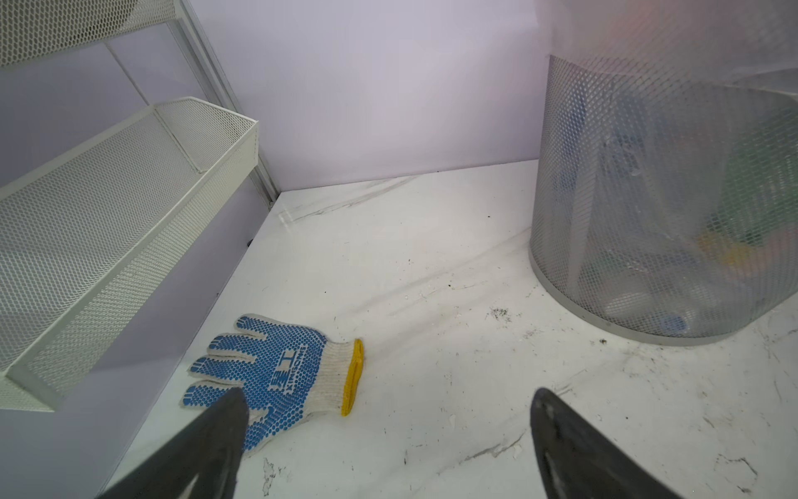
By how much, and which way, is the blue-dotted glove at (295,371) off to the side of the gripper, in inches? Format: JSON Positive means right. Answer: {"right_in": -4.2}
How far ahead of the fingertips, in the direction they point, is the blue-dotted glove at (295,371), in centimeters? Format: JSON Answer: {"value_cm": 16.4}
